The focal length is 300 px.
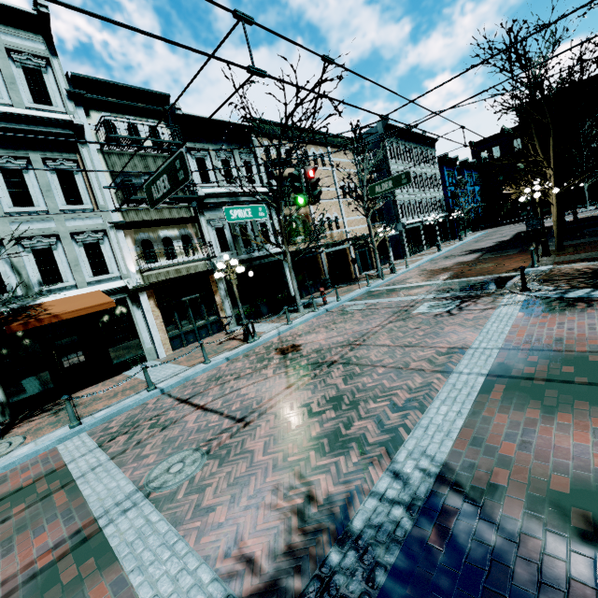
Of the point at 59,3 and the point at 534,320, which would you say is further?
the point at 534,320

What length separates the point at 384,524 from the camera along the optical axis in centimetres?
325

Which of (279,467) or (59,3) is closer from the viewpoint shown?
(59,3)

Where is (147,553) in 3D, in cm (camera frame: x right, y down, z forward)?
(-185, 310, 364)

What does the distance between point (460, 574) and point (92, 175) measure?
15.9m

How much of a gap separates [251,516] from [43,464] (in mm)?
5743

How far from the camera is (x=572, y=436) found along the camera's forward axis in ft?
12.4

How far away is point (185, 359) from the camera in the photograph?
40.1 ft

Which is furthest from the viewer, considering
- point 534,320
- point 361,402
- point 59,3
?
point 534,320

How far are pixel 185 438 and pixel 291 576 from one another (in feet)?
12.8

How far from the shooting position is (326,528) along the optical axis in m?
3.39

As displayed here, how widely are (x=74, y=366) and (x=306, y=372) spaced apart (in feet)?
35.6

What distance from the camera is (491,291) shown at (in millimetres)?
11227

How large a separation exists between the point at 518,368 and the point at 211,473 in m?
5.80

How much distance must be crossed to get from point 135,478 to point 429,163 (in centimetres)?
4332

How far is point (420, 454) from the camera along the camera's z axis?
4121mm

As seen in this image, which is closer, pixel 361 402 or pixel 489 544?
pixel 489 544

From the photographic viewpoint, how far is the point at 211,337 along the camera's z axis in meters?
15.3

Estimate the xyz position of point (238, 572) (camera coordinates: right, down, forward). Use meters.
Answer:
(-0.63, 2.87, 3.14)

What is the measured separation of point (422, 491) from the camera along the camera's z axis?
3547 mm

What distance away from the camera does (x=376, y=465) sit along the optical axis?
163 inches

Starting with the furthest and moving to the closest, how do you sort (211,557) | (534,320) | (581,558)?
(534,320)
(211,557)
(581,558)

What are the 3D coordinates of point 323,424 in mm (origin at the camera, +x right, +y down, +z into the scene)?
(449, 2277, 5418)
